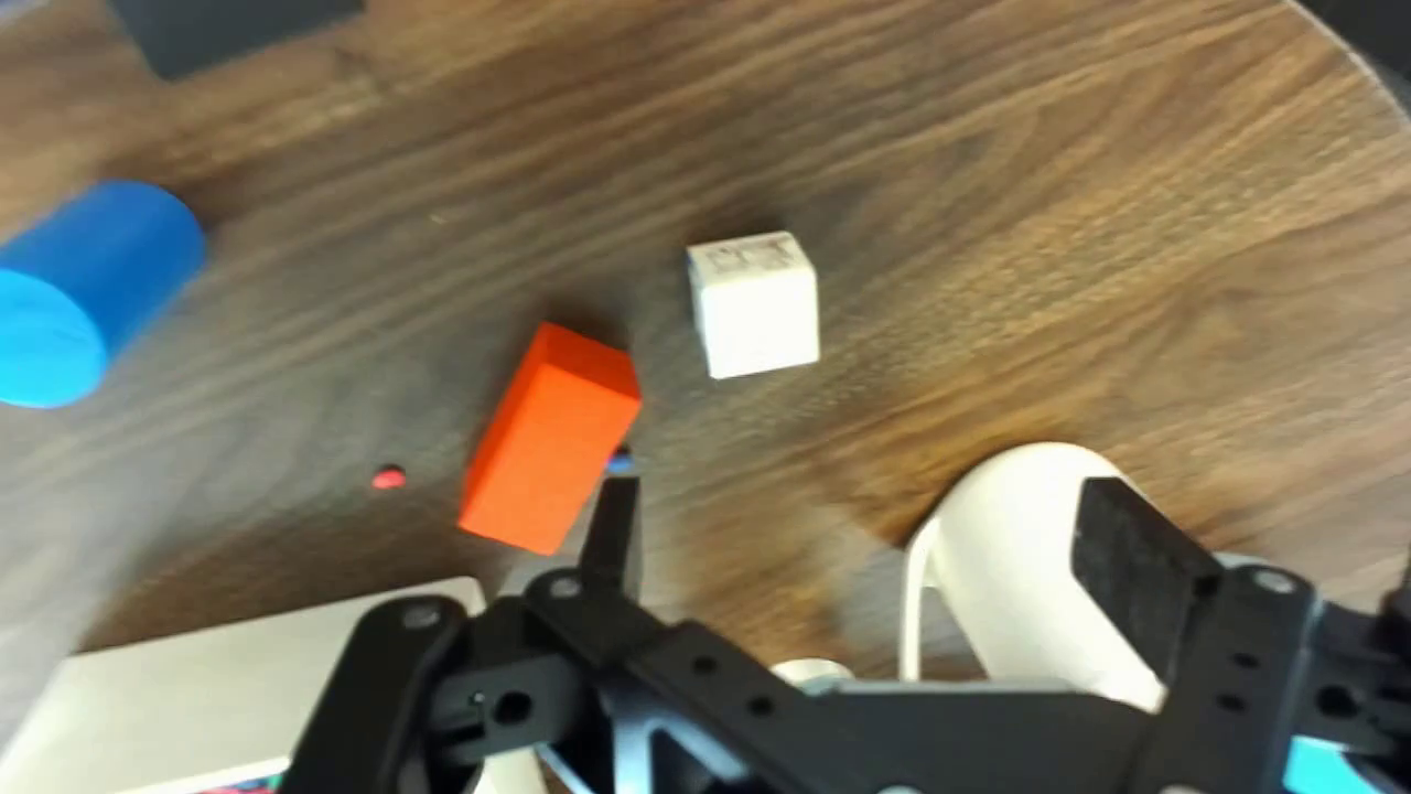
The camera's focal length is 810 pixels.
Width-wise, the small cream cube comes in at 3.5 cm.
Looking at the blue cylinder and the red block, the camera sits closer to the blue cylinder.
In this image, the depth of the small cream cube is roughly 22.1 cm.
